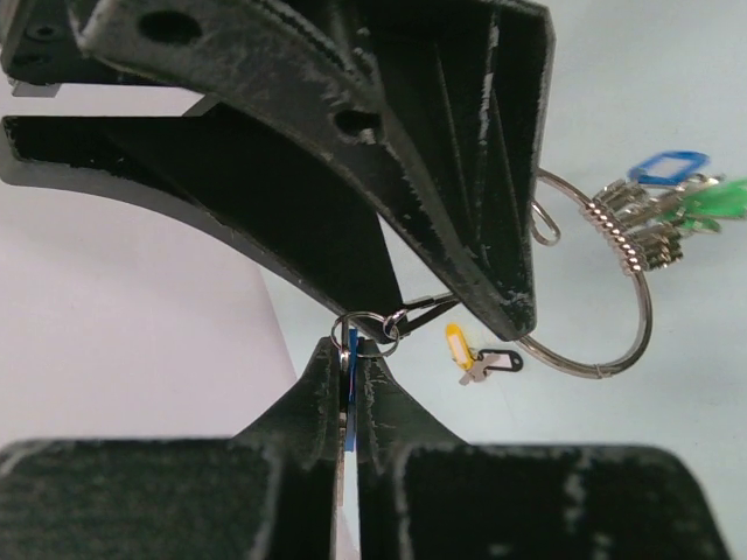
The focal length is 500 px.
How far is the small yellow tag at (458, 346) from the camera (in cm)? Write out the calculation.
Real size ≈ 4.9 cm
Opposite edges: (449, 323), (467, 369)
Apparent size = √((467 - 449)² + (369 - 323)²) = 49 px
Depth = focal length × real size / apparent size = 500 × 4.9 / 49 = 50.0 cm
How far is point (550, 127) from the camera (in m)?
0.376
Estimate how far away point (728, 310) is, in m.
0.325
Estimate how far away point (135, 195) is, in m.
0.123
